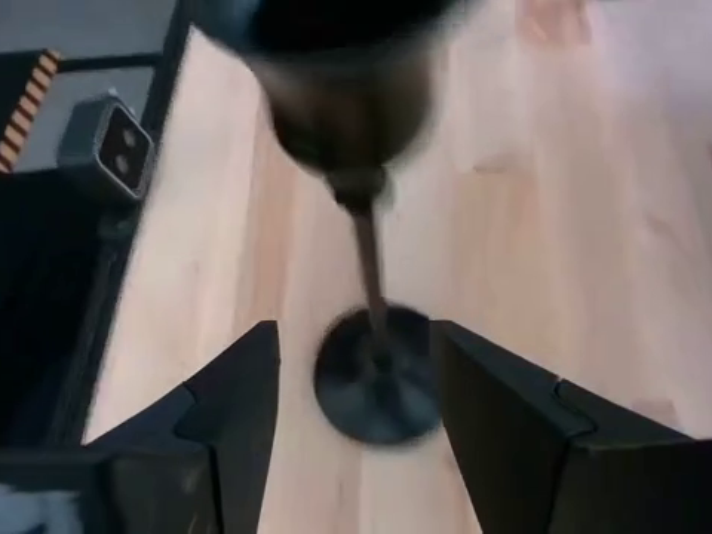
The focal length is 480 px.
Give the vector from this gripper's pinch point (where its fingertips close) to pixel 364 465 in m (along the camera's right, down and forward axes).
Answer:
(0.001, 0.072, 0.111)

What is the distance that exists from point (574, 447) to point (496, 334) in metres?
0.184

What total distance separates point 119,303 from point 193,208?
70mm

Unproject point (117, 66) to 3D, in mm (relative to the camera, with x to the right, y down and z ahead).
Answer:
(-826, -697, 1603)

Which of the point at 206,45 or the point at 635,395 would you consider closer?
the point at 635,395

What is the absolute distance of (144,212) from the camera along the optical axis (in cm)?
28.9

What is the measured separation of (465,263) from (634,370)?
0.090 meters

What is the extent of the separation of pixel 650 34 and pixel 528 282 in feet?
0.606

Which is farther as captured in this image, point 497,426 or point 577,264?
point 577,264

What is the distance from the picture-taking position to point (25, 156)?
1.483m

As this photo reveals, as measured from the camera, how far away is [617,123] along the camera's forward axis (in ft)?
0.924

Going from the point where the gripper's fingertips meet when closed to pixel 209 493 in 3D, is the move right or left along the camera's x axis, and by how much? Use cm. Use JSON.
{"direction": "left", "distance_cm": 1.9}

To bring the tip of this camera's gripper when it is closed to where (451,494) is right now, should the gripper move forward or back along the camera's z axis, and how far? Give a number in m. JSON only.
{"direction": "forward", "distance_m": 0.103}

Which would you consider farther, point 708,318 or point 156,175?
point 156,175

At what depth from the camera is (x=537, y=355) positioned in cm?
23.4

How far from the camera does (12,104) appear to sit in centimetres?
152.3

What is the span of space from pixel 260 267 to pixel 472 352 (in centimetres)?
19.2

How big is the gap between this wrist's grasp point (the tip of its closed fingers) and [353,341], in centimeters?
12.8

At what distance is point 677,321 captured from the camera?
0.234 metres

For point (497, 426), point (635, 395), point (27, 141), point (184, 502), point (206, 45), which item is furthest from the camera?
point (27, 141)

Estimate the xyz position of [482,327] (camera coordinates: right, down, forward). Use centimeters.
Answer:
(6.2, 2.9, 24.2)

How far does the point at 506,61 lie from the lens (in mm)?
309

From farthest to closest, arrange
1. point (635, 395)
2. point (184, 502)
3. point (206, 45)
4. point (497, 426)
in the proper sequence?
point (206, 45)
point (635, 395)
point (497, 426)
point (184, 502)

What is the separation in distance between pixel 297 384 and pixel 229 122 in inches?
7.05

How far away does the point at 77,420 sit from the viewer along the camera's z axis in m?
0.240

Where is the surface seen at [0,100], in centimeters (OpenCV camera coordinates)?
(-121.1, -56.9, 154.0)

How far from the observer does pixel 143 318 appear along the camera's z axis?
26.0 cm
